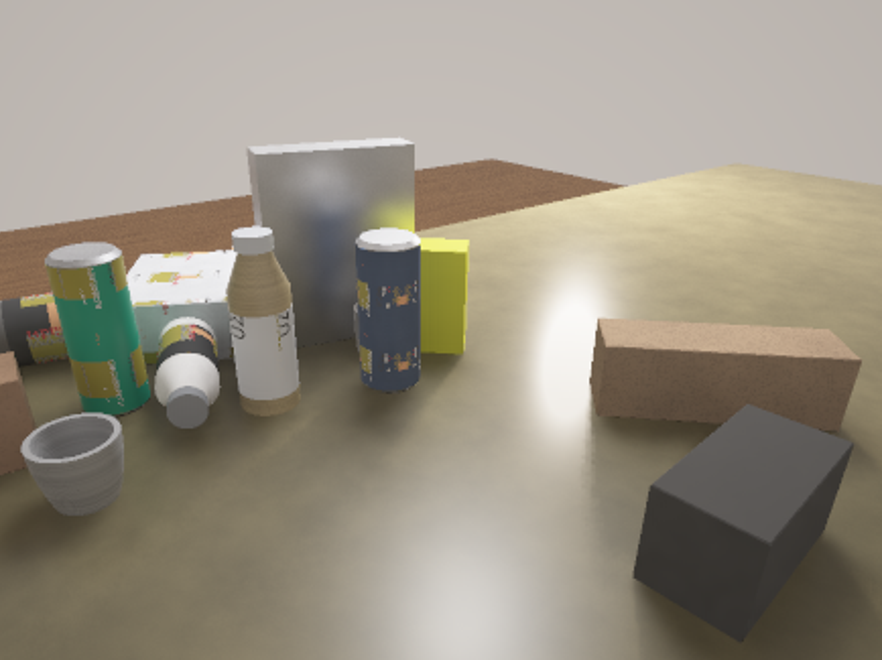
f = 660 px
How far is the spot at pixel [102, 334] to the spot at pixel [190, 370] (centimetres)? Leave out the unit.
7

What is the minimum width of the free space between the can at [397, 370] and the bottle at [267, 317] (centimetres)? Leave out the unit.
5

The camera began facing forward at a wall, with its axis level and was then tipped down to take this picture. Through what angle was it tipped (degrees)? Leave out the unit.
24

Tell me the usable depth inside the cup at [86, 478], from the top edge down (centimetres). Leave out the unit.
4

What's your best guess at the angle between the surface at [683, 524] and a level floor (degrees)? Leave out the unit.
90

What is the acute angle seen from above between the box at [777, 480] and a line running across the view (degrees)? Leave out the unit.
45

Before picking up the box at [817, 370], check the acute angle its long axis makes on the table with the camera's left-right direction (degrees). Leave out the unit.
6

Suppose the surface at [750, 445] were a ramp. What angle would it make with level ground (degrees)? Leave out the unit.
0

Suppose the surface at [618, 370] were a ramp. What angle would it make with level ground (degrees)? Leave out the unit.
90

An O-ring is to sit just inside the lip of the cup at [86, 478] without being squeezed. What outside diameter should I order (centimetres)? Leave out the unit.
5

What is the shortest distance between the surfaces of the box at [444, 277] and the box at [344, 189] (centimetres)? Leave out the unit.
2

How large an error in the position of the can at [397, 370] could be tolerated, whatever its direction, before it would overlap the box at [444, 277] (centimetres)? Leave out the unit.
3

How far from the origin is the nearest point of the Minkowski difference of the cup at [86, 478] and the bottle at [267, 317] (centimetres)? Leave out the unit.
11

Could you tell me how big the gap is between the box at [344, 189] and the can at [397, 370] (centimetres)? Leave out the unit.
7

